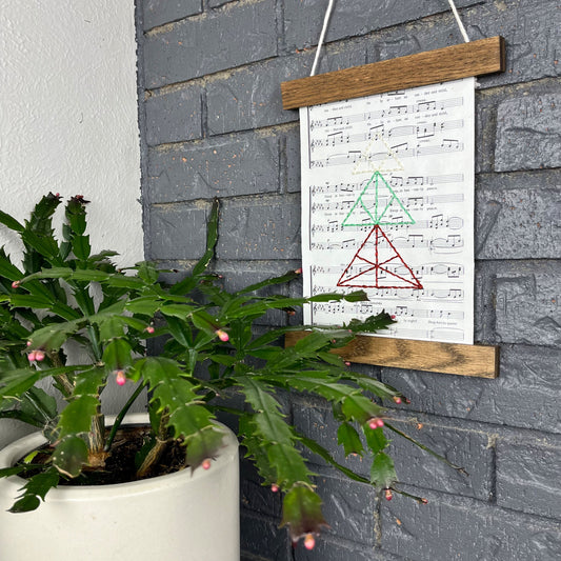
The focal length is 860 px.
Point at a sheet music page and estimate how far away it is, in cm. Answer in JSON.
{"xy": [393, 208], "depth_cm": 84.3}
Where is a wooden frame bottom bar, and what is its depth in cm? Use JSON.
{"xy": [418, 355], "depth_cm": 83.2}
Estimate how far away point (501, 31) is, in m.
0.783
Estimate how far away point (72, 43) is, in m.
0.953
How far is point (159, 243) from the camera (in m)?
1.032
